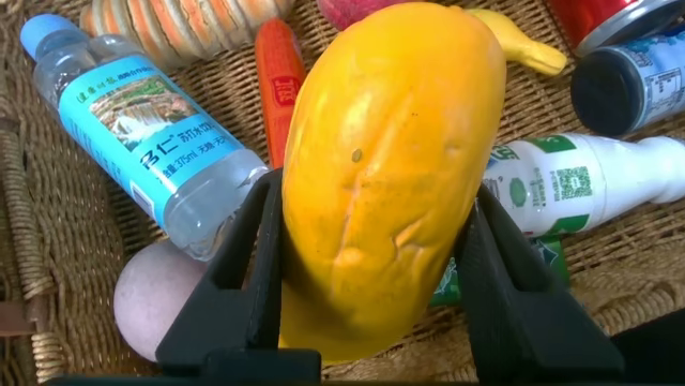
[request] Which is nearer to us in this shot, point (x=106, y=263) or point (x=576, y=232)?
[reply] Point (x=576, y=232)
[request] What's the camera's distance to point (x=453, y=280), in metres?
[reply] 0.182 m
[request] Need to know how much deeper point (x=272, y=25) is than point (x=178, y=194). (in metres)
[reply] 0.044 m
